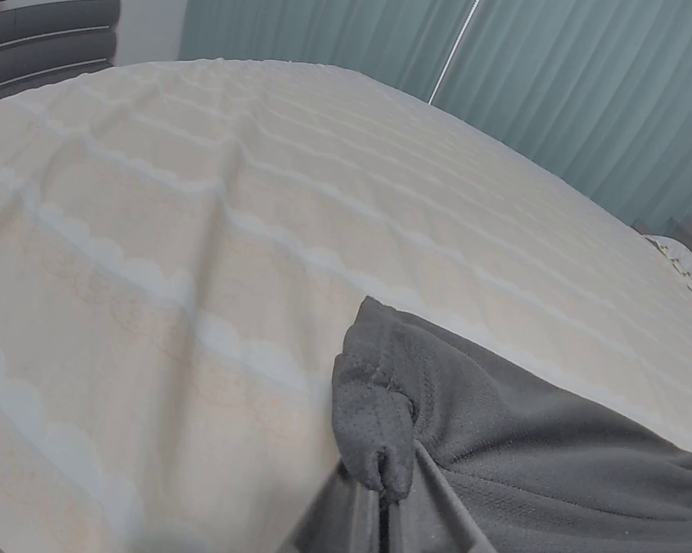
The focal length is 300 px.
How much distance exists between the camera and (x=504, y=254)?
0.270m

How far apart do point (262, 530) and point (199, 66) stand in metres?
0.612

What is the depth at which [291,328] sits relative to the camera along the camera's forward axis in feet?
0.461

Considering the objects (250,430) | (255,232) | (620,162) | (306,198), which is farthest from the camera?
(620,162)

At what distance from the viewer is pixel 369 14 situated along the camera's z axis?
1.198 m

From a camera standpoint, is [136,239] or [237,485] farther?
[136,239]

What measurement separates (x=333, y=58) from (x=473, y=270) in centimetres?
163.1

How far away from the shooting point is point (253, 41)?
145.1 cm

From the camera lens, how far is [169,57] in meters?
1.533

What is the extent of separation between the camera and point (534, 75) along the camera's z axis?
1.082 metres

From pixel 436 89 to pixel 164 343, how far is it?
1.597 metres

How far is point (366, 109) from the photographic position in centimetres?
54.6

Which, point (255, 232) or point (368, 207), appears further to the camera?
point (368, 207)

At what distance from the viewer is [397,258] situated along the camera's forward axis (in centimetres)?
20.6

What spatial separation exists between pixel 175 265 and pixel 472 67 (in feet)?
5.182

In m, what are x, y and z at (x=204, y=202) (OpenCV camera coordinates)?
(-0.087, -0.045, 0.177)

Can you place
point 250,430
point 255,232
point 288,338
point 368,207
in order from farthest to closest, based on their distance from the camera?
1. point 368,207
2. point 255,232
3. point 288,338
4. point 250,430

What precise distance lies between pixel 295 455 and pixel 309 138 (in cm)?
31.4

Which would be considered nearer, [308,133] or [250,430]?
[250,430]

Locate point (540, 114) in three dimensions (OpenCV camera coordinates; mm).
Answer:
(910, -796, 1169)

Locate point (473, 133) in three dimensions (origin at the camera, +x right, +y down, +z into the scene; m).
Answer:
(0.410, -0.480, 0.890)

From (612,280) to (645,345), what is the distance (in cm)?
13.9

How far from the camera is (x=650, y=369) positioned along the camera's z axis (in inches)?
8.45
